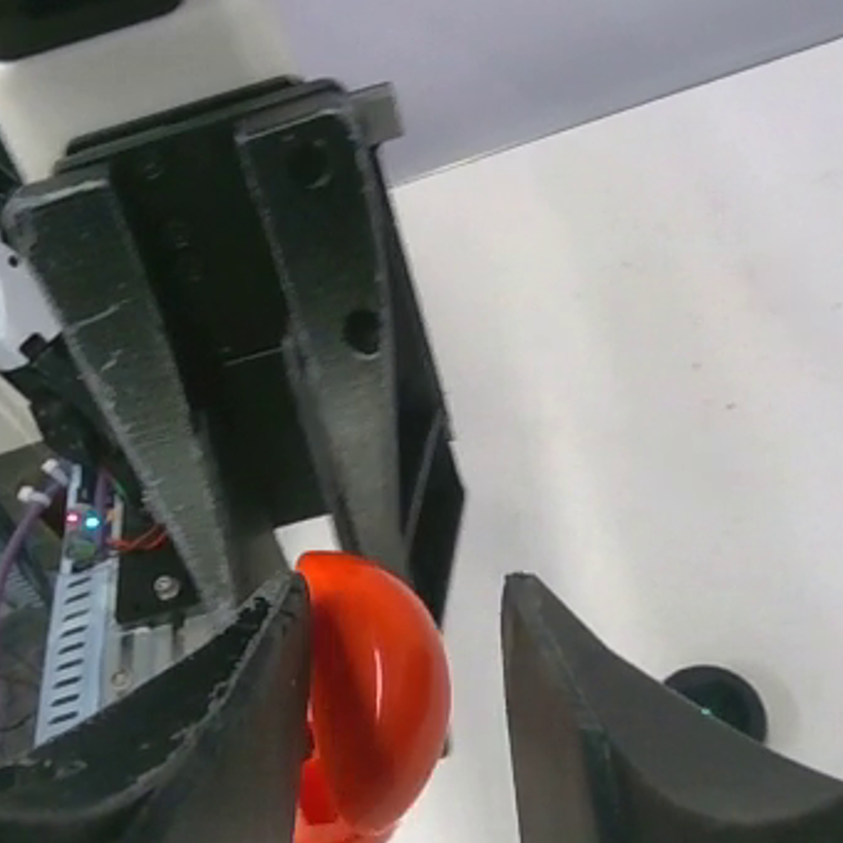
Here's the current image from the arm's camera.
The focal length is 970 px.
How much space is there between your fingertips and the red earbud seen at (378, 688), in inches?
approx. 0.6 inches

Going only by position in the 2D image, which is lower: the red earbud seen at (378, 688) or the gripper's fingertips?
the red earbud seen at (378, 688)

